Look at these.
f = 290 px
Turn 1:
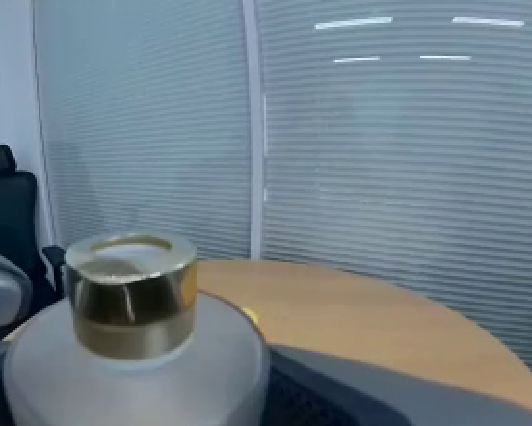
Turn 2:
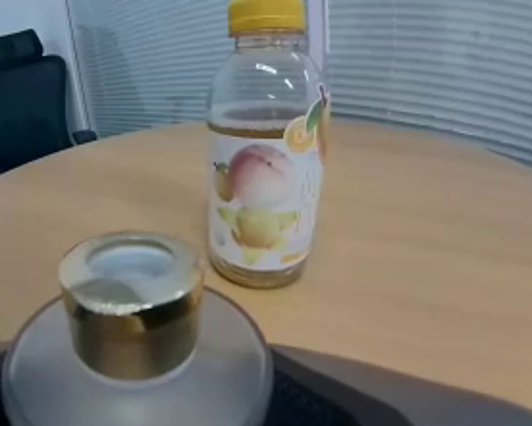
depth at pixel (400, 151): 510 mm
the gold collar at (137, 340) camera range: 59 mm
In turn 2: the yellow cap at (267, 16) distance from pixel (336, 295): 170 mm
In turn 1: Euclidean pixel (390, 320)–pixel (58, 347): 697 mm
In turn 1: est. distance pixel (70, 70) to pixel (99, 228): 740 mm
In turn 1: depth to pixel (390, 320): 649 mm
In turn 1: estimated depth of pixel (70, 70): 972 mm
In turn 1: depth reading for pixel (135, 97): 945 mm
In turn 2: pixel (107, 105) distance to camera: 1091 mm
